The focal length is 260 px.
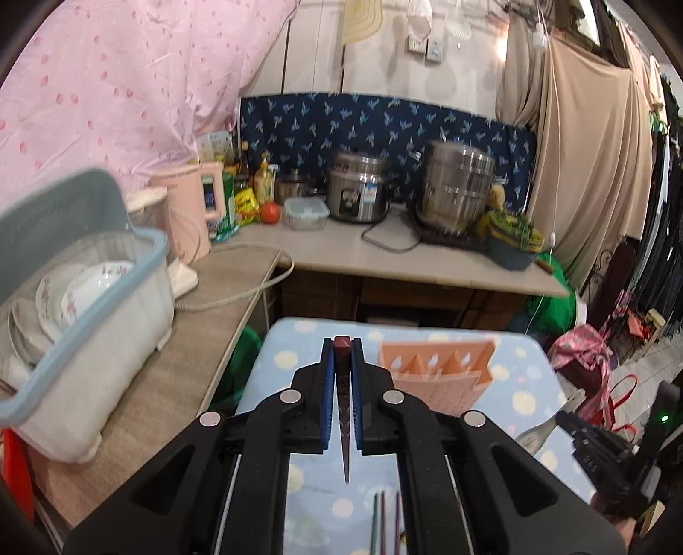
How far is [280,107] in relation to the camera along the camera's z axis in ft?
3.247

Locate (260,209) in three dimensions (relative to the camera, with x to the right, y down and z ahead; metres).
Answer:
(-0.307, -0.252, 0.933)

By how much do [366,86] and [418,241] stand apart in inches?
31.25

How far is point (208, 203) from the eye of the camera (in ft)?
2.109

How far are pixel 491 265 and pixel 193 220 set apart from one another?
957 mm

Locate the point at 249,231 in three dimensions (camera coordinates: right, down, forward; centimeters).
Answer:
(-32.2, -15.6, 86.3)

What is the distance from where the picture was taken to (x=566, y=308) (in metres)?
0.852

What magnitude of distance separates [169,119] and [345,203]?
2.235 feet

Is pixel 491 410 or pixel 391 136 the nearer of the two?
pixel 491 410

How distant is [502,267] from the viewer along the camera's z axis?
2.745ft

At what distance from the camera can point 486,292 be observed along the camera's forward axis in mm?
904

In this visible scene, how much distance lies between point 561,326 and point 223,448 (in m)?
1.307

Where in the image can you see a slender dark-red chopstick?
(342, 410)

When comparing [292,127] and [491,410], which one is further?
[292,127]

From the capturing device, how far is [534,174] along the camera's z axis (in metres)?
0.949

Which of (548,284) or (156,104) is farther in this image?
(548,284)

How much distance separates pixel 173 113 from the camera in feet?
1.868

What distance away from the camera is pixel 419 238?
3.034 ft
